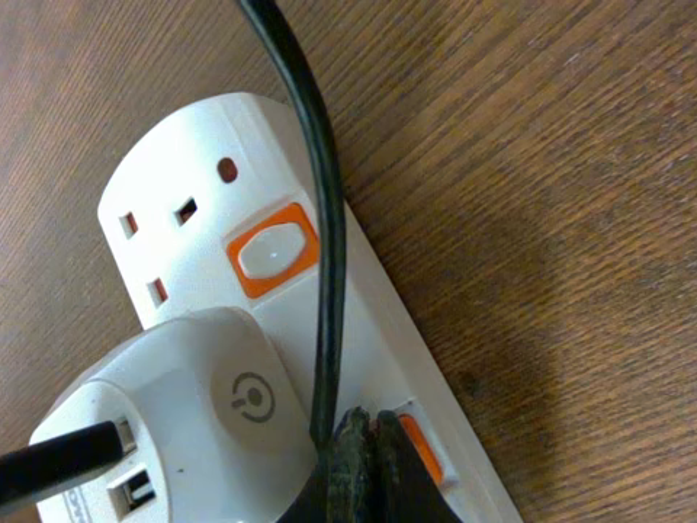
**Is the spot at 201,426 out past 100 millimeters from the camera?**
Nope

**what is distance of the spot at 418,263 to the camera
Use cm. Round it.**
12 centimeters

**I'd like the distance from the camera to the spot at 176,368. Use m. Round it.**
0.08 meters

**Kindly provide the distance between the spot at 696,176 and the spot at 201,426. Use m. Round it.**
0.10 meters

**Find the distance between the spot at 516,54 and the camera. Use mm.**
104 millimeters

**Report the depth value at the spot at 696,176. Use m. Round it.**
0.09 meters

